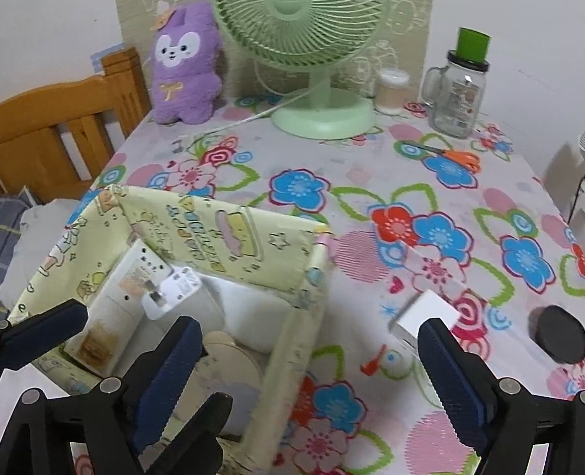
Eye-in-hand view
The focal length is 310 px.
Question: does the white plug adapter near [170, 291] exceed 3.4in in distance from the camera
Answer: yes

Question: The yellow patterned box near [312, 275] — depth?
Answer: 6.6in

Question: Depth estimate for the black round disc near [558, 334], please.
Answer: 7.9in

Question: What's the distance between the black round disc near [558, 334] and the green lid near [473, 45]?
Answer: 15.9in

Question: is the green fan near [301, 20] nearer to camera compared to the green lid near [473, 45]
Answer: yes

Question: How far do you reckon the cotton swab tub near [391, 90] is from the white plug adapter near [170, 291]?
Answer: 18.3in

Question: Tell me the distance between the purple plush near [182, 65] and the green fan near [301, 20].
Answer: 9.5in

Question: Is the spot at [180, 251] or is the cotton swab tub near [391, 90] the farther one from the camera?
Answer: the cotton swab tub near [391, 90]

